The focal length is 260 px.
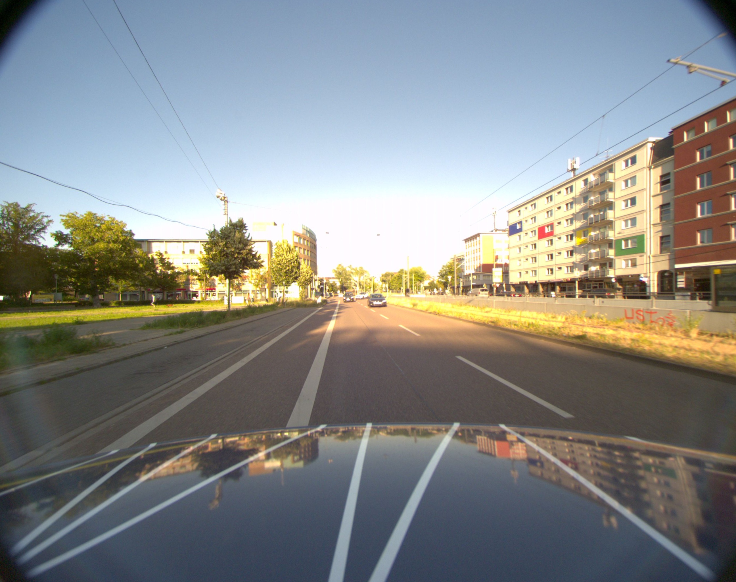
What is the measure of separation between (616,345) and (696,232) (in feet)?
128

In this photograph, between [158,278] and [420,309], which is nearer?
[420,309]

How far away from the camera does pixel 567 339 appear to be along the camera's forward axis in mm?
7476

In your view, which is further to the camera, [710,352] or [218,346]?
[218,346]

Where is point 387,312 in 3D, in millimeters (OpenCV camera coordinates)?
(1432, 1438, 20507)

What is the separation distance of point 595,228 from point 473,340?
48.2 m

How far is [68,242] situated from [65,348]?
51942mm

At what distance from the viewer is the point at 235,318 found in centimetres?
1563

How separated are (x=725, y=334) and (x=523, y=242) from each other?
57685 millimetres

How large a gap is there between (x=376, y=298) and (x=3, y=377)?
23801 mm

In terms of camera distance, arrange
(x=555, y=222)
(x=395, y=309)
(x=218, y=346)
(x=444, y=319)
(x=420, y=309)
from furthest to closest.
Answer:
(x=555, y=222), (x=395, y=309), (x=420, y=309), (x=444, y=319), (x=218, y=346)

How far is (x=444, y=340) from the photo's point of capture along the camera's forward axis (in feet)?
27.6

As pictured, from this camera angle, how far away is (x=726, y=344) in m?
6.52

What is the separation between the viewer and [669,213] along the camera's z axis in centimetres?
3168

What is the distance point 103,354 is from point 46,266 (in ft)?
164

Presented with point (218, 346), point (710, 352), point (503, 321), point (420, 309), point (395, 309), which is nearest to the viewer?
point (710, 352)

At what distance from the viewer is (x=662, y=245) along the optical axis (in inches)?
1293

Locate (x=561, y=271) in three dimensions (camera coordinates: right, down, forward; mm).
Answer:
(35337, -4150, 47608)

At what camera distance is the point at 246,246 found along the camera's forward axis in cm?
1629

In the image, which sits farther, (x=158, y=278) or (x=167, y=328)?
(x=158, y=278)

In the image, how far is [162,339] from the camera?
30.0 ft

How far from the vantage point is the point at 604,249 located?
1590 inches

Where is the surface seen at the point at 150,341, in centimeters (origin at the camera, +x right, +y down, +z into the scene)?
(-741, 160, 876)
